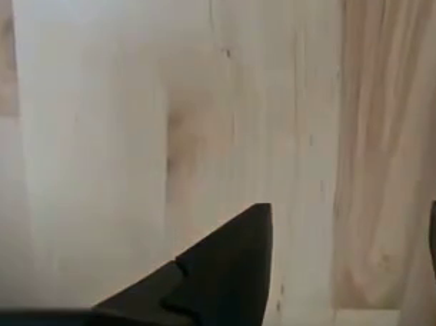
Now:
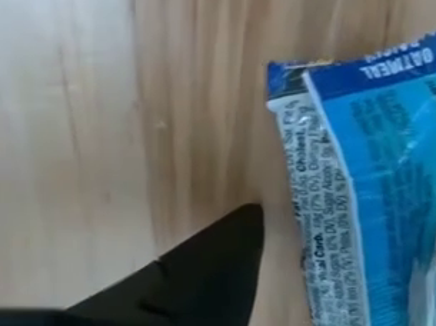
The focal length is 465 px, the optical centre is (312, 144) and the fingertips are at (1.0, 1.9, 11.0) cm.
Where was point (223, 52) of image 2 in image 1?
[398, 39]
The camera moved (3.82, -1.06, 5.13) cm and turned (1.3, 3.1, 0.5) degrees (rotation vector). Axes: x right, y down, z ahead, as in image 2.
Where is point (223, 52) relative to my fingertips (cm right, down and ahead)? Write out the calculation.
Match in image 1: (398, 39)
Lens distortion: small
Without the rotation = (398, 39) rotated by (-1.3, -3.1, -0.5) degrees = (371, 50)
Disparity in x = 371 - 223 = 148 px
Pixels from centre = 371 - 312 = 59 px
Depth = (focal length * move right - pixels from centre * move ahead) / disparity = (465 * 3.82 - 59 * 5.13) / 148 = (1776.3 - 302.67) / 148 = 1473.63 / 148 = 10.0 cm
Right of the camera = (x - centre x) * depth / focal length = (223 - 312) * 10.0 / 465 = -1.9 cm
Down from the camera = (y - centre y) * depth / focal length = (52 - 144) * 10.0 / 465 = -2.0 cm
From the fingertips = (right, down, depth) - fingertips = (-1.9, -2.0, 10.0) - (1.0, 1.9, 11.0) = (-2.9, -3.9, -1.0) cm
Between the fingers? no
